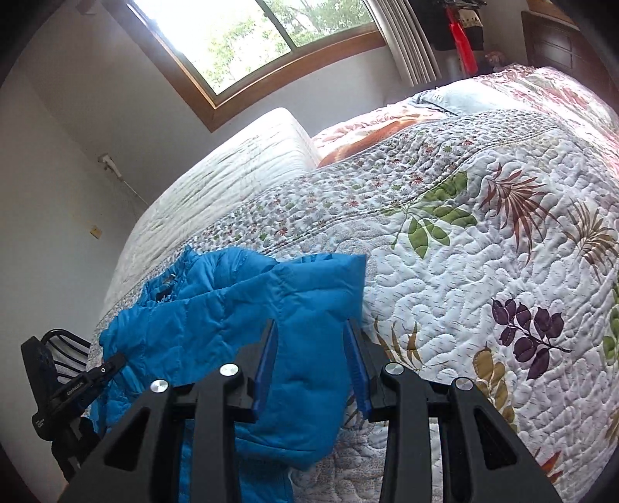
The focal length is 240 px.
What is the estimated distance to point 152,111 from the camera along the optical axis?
1.166 m

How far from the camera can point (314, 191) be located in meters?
0.340

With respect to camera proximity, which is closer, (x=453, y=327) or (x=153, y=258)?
(x=453, y=327)

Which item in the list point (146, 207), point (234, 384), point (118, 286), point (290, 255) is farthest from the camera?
point (146, 207)

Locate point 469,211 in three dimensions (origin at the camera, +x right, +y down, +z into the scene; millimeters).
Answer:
(185, -61, 224)

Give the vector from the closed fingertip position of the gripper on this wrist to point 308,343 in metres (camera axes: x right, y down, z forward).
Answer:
(-0.002, 0.020, 0.033)

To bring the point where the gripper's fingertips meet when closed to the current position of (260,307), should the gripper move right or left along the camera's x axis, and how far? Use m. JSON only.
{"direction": "left", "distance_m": 0.042}

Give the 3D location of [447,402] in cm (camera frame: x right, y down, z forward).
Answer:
(4.7, 4.8, 6.1)

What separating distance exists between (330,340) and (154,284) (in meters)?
0.427

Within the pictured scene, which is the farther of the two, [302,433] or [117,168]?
[117,168]

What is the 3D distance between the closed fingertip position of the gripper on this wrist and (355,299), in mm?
61

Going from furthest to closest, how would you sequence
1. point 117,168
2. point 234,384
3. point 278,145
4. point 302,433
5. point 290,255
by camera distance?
1. point 117,168
2. point 278,145
3. point 290,255
4. point 302,433
5. point 234,384

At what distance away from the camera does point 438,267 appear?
20.7 cm

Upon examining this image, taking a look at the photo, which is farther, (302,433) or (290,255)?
(290,255)

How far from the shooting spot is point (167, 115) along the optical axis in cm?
123.8

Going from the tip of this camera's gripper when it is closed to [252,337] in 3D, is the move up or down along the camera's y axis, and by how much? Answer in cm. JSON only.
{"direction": "down", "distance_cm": 2.4}

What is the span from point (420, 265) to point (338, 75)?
1.686 meters

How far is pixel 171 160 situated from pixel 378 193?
1783 millimetres

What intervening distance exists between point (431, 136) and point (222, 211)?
1.358 feet

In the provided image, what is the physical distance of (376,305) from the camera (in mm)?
200

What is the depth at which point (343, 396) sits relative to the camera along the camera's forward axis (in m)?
0.142

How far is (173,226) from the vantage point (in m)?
0.599

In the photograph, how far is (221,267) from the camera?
0.305 metres

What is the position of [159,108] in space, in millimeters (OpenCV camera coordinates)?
(-1076, -1115, 1174)

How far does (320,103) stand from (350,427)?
1.788m

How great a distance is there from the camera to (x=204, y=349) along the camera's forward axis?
0.200 m

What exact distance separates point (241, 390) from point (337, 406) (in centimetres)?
9.5
